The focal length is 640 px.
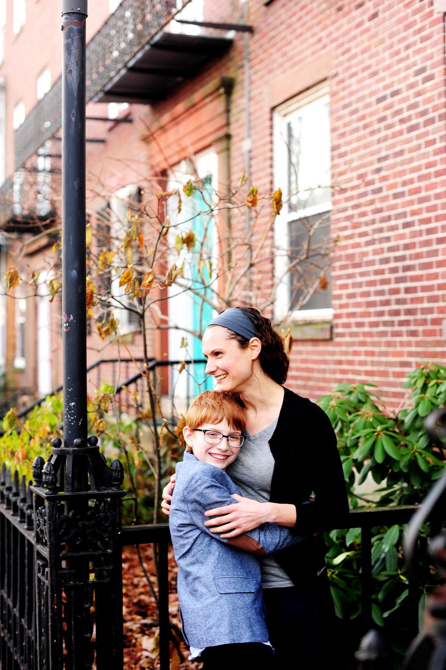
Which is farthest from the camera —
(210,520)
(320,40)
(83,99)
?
(320,40)

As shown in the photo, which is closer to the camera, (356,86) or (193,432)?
(193,432)

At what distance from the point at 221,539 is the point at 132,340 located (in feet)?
26.9

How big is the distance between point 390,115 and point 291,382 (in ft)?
9.03

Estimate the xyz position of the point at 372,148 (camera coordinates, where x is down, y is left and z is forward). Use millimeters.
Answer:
(-1603, -1282, 5492)

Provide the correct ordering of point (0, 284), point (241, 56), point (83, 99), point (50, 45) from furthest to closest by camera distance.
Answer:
point (50, 45) > point (241, 56) > point (0, 284) > point (83, 99)

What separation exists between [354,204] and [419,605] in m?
3.61

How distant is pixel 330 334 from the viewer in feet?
19.7

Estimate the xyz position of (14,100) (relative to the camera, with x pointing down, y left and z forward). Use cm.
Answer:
(-680, 606, 1856)

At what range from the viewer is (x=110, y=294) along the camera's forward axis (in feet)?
11.6

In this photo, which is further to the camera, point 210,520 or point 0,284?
point 0,284

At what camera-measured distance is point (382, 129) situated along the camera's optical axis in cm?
537

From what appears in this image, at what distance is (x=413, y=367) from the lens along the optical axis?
5059 millimetres

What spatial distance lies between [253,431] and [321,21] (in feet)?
17.1

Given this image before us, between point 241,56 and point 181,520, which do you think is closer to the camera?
point 181,520

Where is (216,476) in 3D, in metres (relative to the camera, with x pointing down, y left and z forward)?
(0.46, 0.02, 2.07)

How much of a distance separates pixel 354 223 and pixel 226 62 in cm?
338

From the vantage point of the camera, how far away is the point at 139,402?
29.6 feet

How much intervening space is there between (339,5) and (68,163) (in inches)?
177

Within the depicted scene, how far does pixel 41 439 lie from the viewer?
486 centimetres

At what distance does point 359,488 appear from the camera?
5512 mm

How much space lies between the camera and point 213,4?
26.7ft

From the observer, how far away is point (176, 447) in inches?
240
